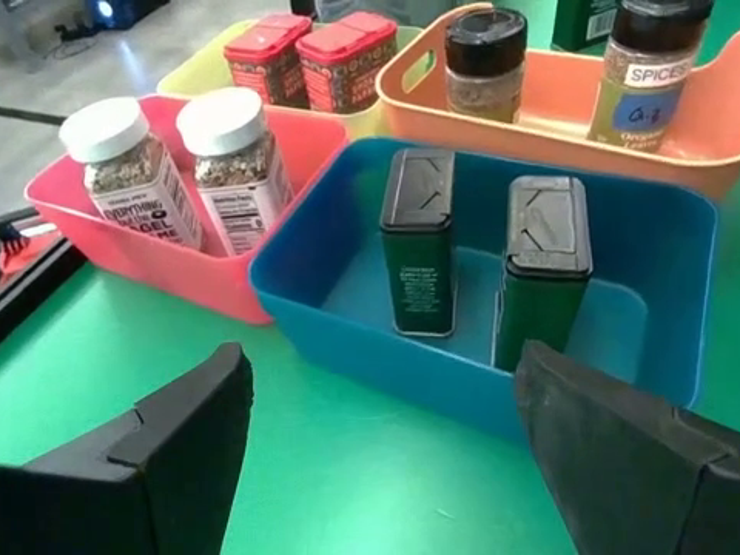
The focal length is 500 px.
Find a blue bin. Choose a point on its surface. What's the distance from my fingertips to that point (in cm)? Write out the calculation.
Where the fingertips would meet: pixel (382, 369), depth ~ 11.0 cm
Blue bin: pixel (486, 370), depth ~ 18.4 cm
Forward = object depth - fingertip depth = 18.4 - 11.0 = 7.4 cm
Right of the fingertips ~ 4.5 cm
Down from the fingertips ~ 1.4 cm
Distance = sqrt(forward**2 + right**2 + down**2) = sqrt(7.4**2 + 4.5**2 + 1.4**2) = 8.8 cm
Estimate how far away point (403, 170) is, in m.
0.24
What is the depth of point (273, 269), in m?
0.26
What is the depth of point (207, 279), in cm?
27.8
